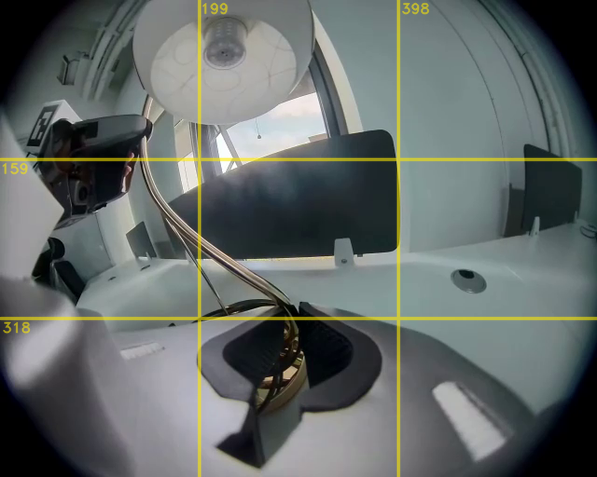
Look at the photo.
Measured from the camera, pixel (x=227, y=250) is 38.5 centimetres away.
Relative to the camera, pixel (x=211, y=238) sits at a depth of 39.3 centimetres.
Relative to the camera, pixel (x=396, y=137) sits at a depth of 24.4 centimetres.
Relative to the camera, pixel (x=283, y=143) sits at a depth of 62.2 centimetres.
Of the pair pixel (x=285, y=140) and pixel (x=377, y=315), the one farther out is pixel (x=285, y=140).
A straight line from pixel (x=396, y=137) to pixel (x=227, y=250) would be 52.3 centimetres long.
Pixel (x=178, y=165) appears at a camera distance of 59.8 centimetres.
